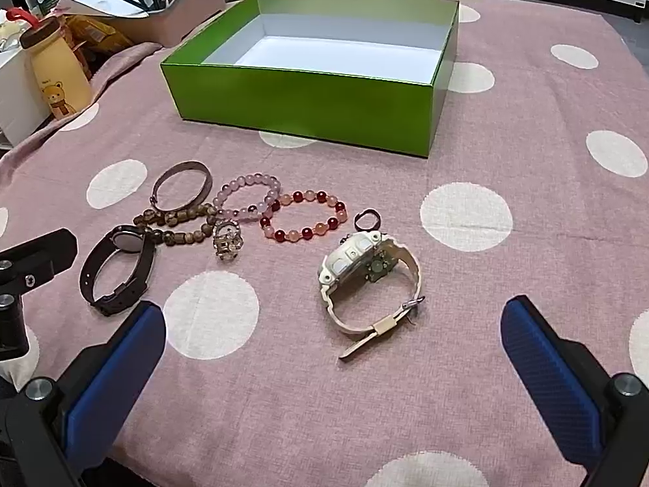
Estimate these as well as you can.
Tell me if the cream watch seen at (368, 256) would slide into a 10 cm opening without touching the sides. Yes.
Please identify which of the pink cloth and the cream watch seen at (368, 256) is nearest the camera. pink cloth
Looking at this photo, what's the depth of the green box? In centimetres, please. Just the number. 46.7
